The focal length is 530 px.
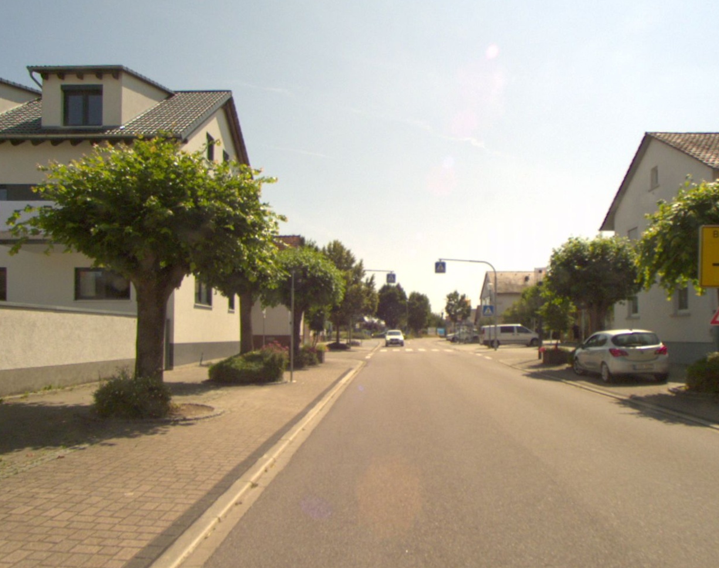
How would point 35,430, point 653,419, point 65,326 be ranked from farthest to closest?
point 65,326 → point 653,419 → point 35,430

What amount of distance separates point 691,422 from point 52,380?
12.7m

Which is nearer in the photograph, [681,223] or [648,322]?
[681,223]

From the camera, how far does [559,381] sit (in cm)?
1613

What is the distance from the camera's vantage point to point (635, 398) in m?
11.8

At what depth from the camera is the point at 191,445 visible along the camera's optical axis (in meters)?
7.45

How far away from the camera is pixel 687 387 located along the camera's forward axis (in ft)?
39.8

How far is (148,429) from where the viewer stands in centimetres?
826

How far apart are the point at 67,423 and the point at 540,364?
19002 millimetres

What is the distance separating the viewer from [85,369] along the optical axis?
1295 cm

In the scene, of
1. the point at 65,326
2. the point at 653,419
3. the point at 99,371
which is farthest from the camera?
the point at 99,371

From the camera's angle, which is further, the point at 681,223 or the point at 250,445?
the point at 681,223

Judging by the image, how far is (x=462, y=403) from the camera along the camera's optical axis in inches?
427

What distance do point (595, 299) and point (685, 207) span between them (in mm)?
8362

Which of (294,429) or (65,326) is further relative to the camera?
(65,326)

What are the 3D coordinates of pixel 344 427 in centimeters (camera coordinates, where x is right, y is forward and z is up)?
(-23, 898, -248)

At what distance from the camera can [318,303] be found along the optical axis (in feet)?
72.4

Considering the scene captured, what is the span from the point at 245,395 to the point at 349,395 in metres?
2.56

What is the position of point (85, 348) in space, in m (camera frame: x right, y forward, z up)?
(-6.47, 12.94, -1.59)

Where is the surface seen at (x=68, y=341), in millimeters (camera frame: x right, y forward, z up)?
(-6526, 12294, -1350)

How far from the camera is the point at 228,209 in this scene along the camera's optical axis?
927 centimetres

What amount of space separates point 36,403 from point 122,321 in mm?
4274

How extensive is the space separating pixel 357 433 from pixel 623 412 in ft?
17.8
